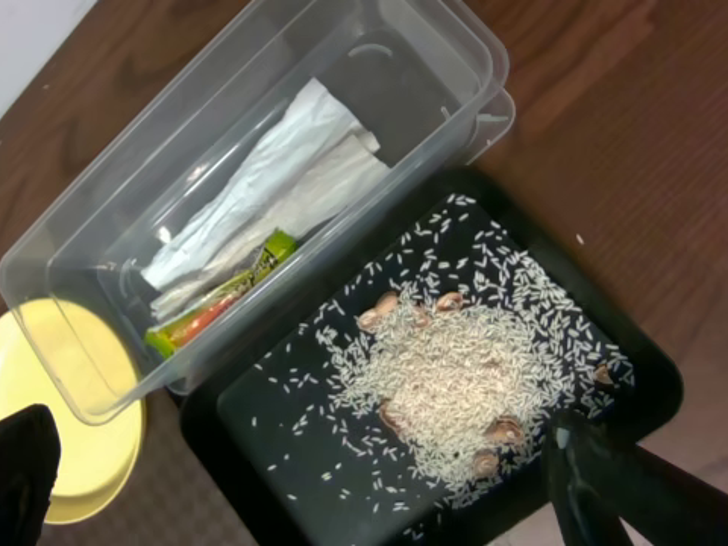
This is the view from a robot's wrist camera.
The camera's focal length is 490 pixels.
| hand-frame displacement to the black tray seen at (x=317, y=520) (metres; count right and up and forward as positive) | 0.016, -0.242, 0.177 |
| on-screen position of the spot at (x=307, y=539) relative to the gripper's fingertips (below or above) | below |
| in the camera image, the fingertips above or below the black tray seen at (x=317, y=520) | above |
